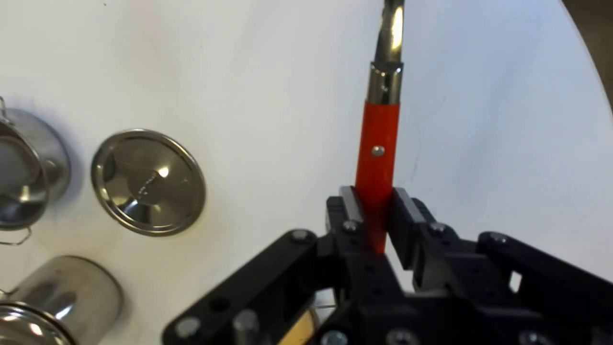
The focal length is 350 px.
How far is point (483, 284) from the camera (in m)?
0.093
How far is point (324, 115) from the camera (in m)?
0.278
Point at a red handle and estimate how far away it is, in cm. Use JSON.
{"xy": [380, 122], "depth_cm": 14.6}
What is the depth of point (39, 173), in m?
0.308
